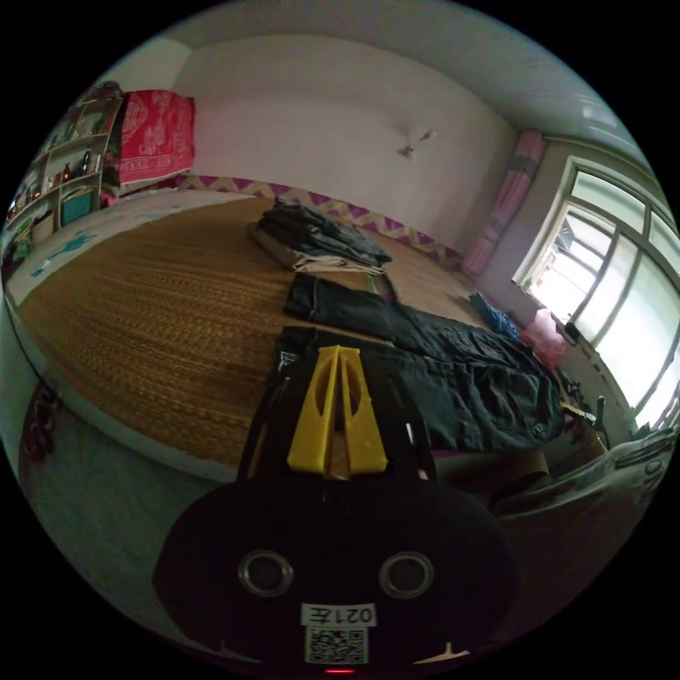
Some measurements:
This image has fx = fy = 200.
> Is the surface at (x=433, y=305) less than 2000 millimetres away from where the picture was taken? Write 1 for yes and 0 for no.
1
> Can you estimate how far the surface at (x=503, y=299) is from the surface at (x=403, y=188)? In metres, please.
I get 1.712 metres.
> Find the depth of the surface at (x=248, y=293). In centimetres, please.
Close to 42.0 centimetres.
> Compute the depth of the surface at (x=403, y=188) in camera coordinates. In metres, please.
Depth: 1.844 metres.
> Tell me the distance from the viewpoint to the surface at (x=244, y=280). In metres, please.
0.453 metres from the camera.
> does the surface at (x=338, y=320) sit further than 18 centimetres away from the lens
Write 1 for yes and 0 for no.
1
